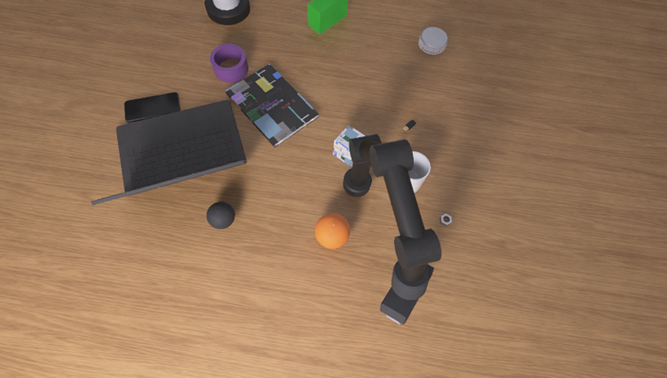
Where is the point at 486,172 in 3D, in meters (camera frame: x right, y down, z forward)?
(0.407, -0.045, 0.986)

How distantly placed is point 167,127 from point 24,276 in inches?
18.22

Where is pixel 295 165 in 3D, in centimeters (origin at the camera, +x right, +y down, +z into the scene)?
(-10.0, -6.1, 96.8)

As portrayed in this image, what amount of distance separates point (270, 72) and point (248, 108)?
0.438 ft

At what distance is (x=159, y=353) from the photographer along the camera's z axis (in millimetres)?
780

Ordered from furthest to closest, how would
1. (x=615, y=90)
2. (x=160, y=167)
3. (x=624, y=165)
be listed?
(x=615, y=90)
(x=624, y=165)
(x=160, y=167)

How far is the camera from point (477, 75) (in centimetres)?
111.5

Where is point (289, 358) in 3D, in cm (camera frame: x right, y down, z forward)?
(-9.4, 36.0, 78.7)

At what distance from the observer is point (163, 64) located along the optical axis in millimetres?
1080

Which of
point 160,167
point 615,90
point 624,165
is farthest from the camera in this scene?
point 615,90

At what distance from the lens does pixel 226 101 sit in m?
1.023

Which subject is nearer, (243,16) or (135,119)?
(135,119)

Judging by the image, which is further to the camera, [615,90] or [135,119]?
[615,90]

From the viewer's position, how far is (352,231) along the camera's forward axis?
35.59 inches

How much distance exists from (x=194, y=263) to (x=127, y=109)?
1.566 ft

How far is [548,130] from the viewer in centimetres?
104.7

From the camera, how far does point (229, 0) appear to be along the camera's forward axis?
3.614 feet

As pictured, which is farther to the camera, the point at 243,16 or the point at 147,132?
the point at 243,16

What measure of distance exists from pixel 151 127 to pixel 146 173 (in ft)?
0.450

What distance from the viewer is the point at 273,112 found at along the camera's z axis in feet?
3.327

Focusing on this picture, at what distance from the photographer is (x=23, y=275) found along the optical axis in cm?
83.1

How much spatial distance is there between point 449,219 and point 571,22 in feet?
2.795

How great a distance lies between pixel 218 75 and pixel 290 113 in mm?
242
